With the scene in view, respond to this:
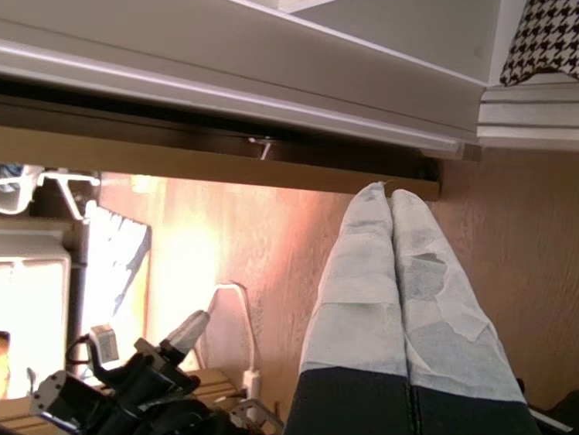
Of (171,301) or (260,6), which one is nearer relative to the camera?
(260,6)

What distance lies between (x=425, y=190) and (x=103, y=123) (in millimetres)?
664

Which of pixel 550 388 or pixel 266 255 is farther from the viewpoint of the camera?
pixel 266 255

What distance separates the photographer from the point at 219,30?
663 mm

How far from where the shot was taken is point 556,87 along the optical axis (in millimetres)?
814

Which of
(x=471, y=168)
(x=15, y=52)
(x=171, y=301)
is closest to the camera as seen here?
(x=15, y=52)

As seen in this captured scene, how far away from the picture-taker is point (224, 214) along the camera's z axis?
6.444 ft

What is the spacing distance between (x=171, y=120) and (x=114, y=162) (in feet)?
0.415

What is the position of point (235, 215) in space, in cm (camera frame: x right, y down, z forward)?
(-19.7, -0.6, 188.7)

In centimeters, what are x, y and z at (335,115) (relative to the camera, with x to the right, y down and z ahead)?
(7.4, -16.2, 79.5)

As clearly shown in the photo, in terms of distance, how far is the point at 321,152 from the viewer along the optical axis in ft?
3.161

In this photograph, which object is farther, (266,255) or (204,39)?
(266,255)

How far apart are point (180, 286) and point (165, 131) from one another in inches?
63.03

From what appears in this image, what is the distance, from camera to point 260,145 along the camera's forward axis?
886 mm

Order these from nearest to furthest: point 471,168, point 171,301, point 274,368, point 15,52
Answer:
1. point 15,52
2. point 471,168
3. point 274,368
4. point 171,301

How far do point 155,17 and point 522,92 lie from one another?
0.632m

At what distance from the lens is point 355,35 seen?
0.747 metres

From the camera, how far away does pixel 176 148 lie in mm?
781

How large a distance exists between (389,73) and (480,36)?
21.3 centimetres

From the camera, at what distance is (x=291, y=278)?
1.556m

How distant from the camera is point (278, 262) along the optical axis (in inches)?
63.79

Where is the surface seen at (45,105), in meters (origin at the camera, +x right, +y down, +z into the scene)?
(-0.317, -0.146, 0.685)

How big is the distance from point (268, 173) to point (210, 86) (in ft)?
0.748
